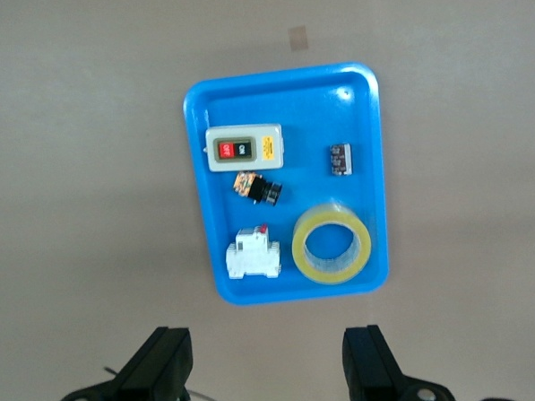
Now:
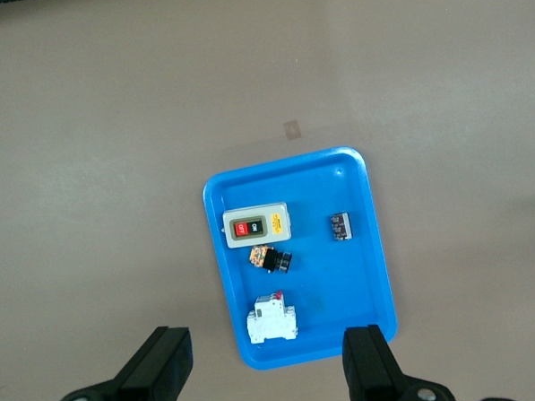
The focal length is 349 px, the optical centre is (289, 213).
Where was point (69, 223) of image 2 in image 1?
[24, 123]
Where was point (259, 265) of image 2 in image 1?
[244, 193]
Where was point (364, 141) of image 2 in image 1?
[381, 62]
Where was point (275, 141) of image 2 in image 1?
[276, 48]
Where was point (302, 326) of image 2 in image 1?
[286, 263]
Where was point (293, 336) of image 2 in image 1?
[275, 274]
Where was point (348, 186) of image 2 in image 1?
[354, 113]
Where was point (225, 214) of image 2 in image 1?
[209, 131]
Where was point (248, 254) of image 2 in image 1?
[233, 180]
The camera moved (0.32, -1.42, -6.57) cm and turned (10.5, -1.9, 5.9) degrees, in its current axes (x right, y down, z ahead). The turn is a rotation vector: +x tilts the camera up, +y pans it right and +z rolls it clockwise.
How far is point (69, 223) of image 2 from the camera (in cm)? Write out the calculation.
Same point in image 1: (24, 123)
Lens distortion: small
Corrected for the turn = (24, 123) rotated by (-10.5, 1.9, -5.9) degrees = (43, 216)
Disparity in x = 43 − 69 = -26 px
Pixels from centre = 43 − 289 = -246 px
Depth = (focal length × move right − pixels from centre × move ahead) ÷ disparity = (349 × 0.32 − (-246) × (-6.57)) ÷ (-26) = (111.68 − 1616.22) ÷ (-26) = -1504.54 ÷ (-26) = 57.9 cm
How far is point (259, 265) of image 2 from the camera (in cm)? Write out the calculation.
Same point in image 1: (244, 193)
Lens distortion: small
Corrected for the turn = (244, 193) rotated by (-10.5, 1.9, -5.9) degrees = (257, 261)
Disparity in y = 261 − 265 = -4 px, too small to triangulate
Estimated depth ≈ 55.6 cm
